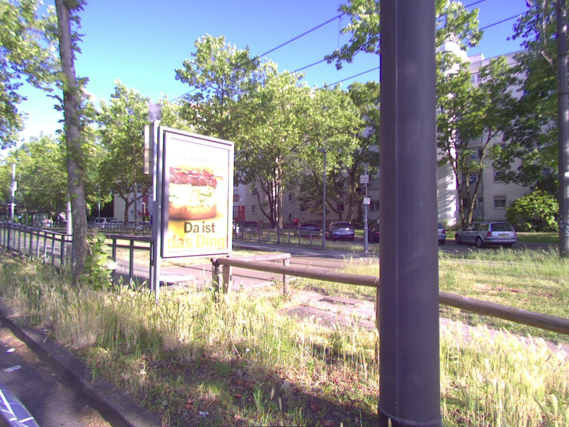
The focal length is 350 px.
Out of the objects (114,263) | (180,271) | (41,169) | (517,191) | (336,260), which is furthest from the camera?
(41,169)

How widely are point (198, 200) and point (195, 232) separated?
502 millimetres

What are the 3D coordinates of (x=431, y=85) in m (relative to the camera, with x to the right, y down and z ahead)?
(0.80, -0.68, 1.95)

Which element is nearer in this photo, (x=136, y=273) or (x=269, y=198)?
(x=136, y=273)

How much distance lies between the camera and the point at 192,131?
567 cm

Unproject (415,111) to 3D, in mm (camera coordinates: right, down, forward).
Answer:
(717, -539, 1953)

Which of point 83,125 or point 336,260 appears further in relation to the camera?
point 336,260

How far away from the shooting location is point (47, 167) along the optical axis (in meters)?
45.4

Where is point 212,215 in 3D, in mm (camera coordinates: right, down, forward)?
(-1199, 37, 5890)

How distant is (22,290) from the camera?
669cm

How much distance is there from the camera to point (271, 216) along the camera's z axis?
145ft

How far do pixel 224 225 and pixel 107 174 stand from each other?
4085cm

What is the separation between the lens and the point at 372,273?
28.6ft

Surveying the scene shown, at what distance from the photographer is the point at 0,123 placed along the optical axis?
17.8m

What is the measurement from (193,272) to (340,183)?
39100 millimetres

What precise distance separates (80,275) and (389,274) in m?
6.91

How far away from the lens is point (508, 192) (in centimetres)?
3777

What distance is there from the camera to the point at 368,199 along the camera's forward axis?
43.8 meters

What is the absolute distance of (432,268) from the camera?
33.9ft

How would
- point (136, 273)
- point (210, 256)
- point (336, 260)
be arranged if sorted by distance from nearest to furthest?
point (210, 256) < point (136, 273) < point (336, 260)

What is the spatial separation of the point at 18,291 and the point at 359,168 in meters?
37.5

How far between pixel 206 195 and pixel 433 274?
6.13 meters

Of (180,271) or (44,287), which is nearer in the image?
(44,287)
